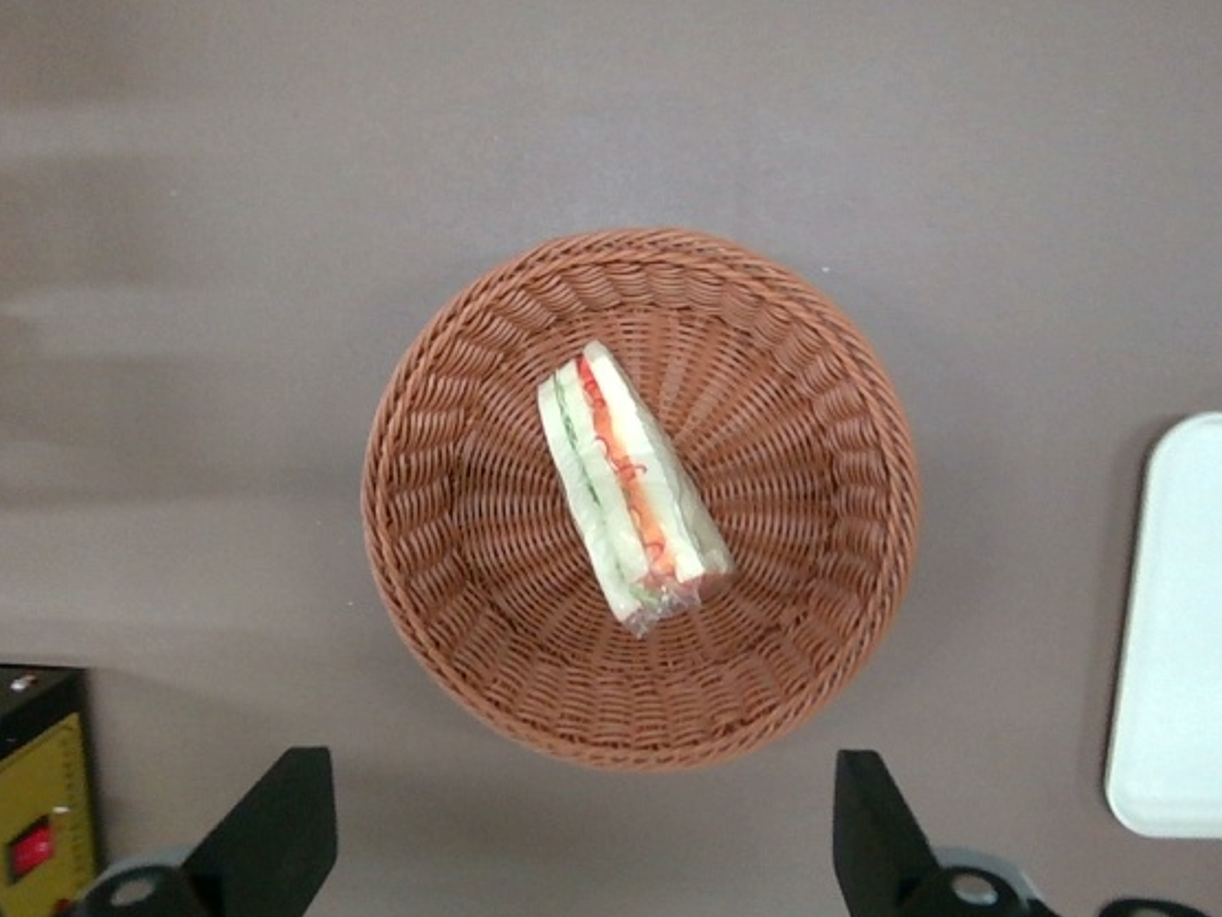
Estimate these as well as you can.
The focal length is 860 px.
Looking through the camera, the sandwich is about 38.4 centimeters away.
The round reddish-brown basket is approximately 29.2 centimeters in width.
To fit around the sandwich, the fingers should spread 5.6 centimeters.
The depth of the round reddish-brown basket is 47.8 centimeters.
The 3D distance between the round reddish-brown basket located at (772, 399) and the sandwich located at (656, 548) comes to 13.8 centimeters.
